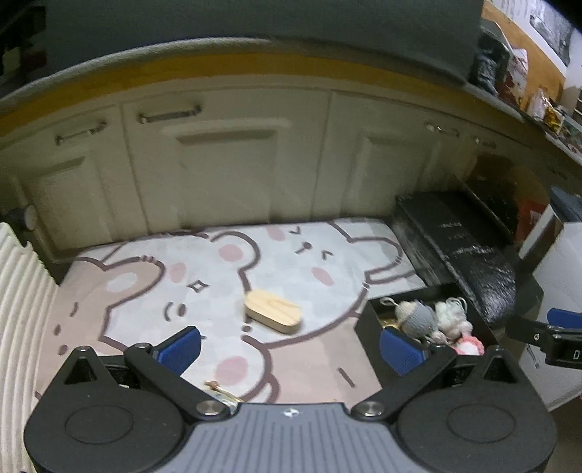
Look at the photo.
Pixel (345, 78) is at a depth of thirty-five centimetres.
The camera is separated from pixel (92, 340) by thirty-four centimetres.
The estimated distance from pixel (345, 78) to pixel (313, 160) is eighteen centimetres.
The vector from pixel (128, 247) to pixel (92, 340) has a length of twenty-one centimetres.
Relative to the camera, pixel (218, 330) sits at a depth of thirty-nine centimetres.
